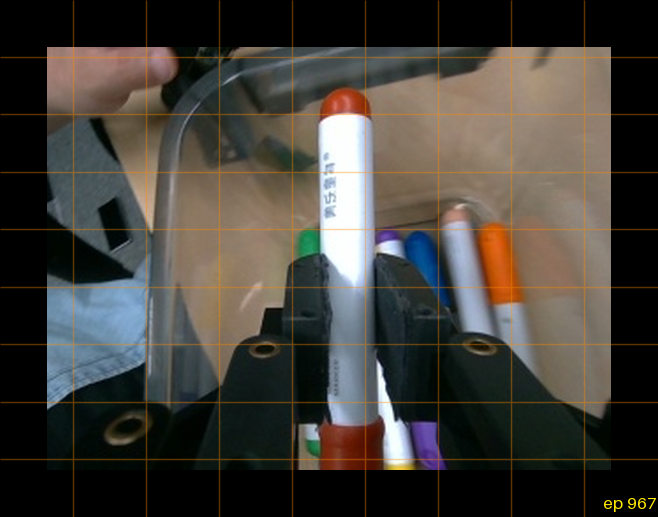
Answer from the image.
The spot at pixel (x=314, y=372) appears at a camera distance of 8 centimeters.
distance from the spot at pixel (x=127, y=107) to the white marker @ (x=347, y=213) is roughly 31 centimeters
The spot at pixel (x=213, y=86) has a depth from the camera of 15 centimeters.
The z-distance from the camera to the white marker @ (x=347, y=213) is 10 centimeters.
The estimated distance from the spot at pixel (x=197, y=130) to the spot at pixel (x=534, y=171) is 20 centimeters.
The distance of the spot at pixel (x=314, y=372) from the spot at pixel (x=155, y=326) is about 8 centimeters.
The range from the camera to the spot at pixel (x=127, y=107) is 33 centimeters.
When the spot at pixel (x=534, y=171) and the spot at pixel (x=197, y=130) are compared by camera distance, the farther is the spot at pixel (x=534, y=171).
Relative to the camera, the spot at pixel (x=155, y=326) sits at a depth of 13 centimeters.
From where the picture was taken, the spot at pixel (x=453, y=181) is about 25 centimeters away.
